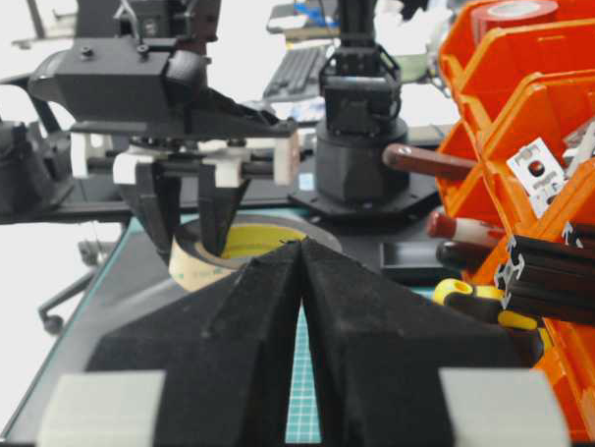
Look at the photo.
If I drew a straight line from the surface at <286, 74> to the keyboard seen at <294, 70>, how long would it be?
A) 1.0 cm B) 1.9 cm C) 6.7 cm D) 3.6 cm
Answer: D)
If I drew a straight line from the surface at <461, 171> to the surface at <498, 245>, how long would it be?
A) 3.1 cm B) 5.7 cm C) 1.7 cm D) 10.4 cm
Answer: D)
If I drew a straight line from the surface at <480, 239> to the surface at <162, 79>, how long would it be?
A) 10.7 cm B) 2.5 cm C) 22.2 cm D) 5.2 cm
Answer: C)
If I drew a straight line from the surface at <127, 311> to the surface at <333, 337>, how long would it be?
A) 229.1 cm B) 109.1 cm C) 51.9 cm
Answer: C)
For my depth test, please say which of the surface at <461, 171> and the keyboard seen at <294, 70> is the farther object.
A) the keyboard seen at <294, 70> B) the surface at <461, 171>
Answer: A)
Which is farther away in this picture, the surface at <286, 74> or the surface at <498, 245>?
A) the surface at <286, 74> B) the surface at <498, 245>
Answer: A)
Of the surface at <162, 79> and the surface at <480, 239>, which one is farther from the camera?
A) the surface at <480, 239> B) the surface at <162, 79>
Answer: A)
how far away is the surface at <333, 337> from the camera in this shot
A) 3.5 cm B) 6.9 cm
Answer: B)
